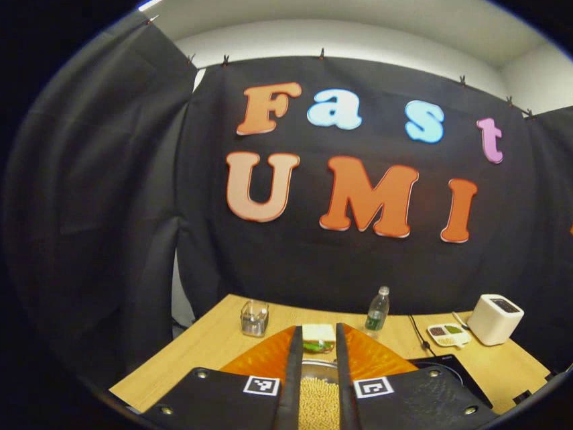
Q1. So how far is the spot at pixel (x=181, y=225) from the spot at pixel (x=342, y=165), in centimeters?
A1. ~74.0 cm

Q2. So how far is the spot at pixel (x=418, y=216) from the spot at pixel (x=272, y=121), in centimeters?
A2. ~65.5 cm

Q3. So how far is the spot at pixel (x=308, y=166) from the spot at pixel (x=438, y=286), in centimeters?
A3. ~71.5 cm

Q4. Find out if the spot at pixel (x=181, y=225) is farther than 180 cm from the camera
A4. no

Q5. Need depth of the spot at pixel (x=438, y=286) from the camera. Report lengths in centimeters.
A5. ~61.8 cm

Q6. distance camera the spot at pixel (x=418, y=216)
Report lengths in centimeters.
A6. ~62.3 cm

